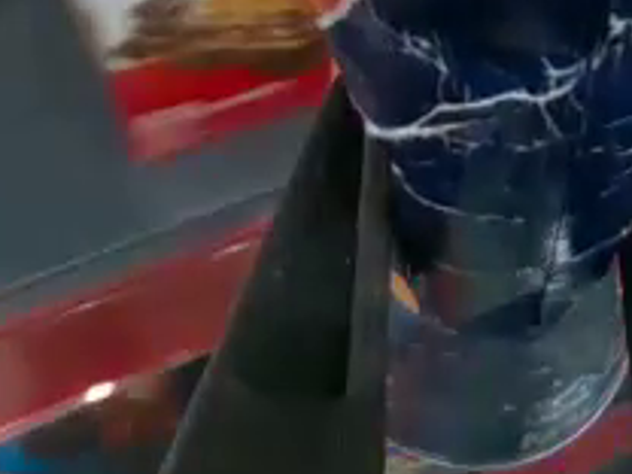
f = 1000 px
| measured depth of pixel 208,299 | 0.350 m |
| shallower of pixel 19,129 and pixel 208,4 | pixel 208,4 |
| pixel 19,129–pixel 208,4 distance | 0.099 m |
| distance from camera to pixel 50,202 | 0.353 m |
